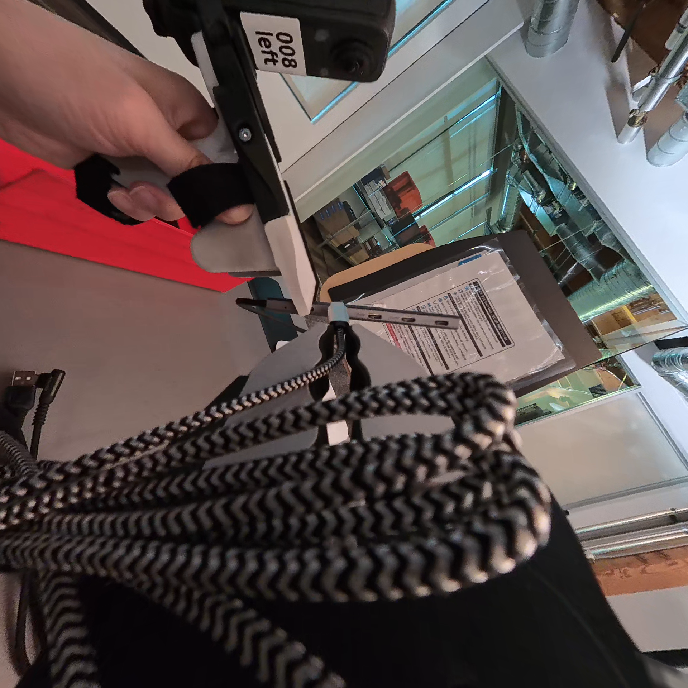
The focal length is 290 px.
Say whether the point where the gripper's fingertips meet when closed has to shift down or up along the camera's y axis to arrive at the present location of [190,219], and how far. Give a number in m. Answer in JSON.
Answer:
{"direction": "up", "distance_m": 0.056}

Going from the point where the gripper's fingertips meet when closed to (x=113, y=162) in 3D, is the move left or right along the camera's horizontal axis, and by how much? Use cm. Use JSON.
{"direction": "left", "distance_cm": 12.3}

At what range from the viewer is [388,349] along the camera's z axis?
0.109m

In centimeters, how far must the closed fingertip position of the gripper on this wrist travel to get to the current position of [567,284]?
582.6

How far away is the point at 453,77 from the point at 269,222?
362.1 centimetres

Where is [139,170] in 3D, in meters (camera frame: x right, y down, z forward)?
(-0.111, -0.094, 0.157)

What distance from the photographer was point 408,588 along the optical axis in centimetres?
3.4

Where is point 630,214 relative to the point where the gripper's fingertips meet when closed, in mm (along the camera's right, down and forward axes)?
(2146, -960, 2017)

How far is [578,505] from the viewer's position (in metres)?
3.222

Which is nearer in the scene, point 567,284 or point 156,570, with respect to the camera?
point 156,570

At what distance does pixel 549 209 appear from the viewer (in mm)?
3728

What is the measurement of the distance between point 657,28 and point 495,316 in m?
3.595

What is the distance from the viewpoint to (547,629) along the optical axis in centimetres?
4.1

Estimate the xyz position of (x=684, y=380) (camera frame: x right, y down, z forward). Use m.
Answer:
(3.001, 0.318, 2.546)

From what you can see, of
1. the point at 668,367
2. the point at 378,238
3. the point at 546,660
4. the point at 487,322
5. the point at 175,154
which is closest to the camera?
the point at 546,660

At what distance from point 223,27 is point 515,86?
356.8cm

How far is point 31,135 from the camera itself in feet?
0.457

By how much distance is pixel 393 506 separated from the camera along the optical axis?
0.129 feet

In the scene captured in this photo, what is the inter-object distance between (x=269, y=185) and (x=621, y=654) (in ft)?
0.564

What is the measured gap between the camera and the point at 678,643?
10.547 ft

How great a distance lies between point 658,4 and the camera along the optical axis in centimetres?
219.4

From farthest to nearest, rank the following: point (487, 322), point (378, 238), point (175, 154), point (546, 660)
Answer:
point (378, 238) → point (487, 322) → point (175, 154) → point (546, 660)

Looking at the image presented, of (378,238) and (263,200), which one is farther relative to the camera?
(378,238)

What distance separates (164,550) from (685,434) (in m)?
4.549

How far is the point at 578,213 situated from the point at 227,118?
165.47 inches

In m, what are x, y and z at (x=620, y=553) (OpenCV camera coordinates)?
(2.040, 1.547, 2.132)

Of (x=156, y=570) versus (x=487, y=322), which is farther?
(x=487, y=322)
